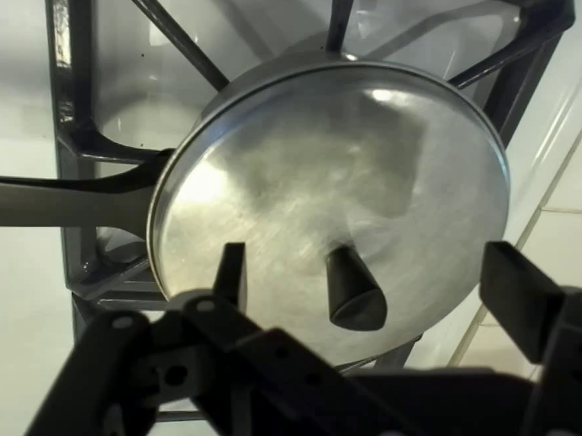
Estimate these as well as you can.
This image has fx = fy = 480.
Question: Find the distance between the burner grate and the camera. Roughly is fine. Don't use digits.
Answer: Twenty-four centimetres.

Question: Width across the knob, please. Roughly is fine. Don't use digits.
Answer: Two centimetres.

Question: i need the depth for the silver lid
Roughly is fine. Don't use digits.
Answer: Nineteen centimetres.

